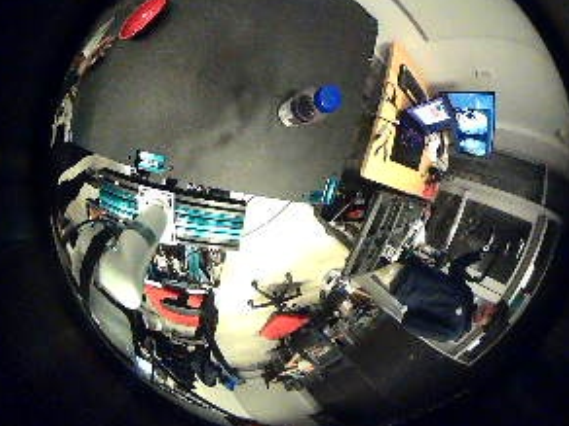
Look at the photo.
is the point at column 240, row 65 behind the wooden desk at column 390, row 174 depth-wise nope
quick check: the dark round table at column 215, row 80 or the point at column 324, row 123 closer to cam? It's the dark round table at column 215, row 80.
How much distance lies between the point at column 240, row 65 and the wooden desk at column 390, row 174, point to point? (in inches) Around 27.9 inches, point to point.
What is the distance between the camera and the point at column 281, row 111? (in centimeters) The camera is 28.8 centimeters from the point at column 281, row 111.
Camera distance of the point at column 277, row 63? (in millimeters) Maybe 257 millimeters.
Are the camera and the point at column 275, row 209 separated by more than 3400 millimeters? nope
